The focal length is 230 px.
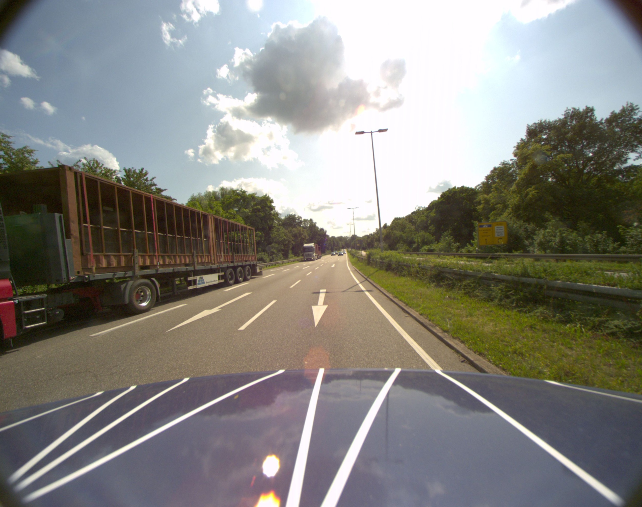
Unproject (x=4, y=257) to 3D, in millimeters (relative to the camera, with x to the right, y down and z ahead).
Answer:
(-5963, 32, 4227)

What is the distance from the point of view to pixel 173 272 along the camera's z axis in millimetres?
8579

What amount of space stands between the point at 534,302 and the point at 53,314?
388 inches

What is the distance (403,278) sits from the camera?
10863 millimetres

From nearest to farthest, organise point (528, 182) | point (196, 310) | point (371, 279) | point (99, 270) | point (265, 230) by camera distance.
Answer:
point (99, 270) → point (196, 310) → point (371, 279) → point (528, 182) → point (265, 230)

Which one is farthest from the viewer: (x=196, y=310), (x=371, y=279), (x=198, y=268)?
(x=371, y=279)

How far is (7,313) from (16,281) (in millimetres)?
1075

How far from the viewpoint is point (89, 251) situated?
557 centimetres

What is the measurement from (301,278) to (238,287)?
4.23m

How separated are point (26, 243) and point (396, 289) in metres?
9.97

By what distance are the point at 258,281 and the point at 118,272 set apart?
920 centimetres

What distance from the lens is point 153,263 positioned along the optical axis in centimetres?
757

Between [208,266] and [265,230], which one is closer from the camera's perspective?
[208,266]

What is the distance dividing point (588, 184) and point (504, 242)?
57.8 feet

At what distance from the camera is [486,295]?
17.7 ft

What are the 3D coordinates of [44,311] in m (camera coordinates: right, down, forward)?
(-5.81, 1.16, 4.72)

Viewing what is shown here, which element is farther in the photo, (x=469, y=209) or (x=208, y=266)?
(x=469, y=209)

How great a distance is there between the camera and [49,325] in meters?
4.90

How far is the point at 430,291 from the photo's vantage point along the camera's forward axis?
24.6 feet

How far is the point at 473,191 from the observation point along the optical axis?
55376 millimetres

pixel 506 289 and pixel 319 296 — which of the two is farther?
pixel 319 296

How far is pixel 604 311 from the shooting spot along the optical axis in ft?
10.7

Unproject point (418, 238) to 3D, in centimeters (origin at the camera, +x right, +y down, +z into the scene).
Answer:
(2127, -395, 4981)
